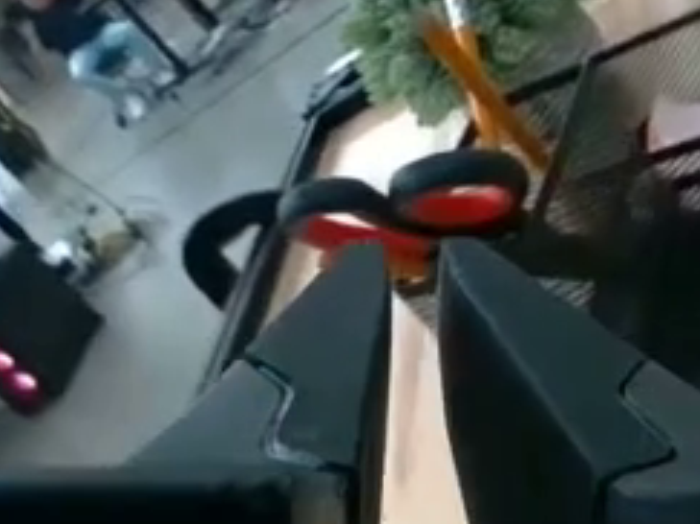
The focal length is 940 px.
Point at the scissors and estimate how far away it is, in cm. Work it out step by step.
Pixel: (456, 194)
Opposite edges: (298, 235), (529, 186)
Size in pixels = √((529 - 298)² + (235 - 186)²) = 236 px
True size ≈ 7.1 cm
Distance = focal length · true size / size in pixels = 940 · 7.1 / 236 = 28.3 cm
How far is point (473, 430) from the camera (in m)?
0.087
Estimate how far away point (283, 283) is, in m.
0.657
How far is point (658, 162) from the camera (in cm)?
37.0
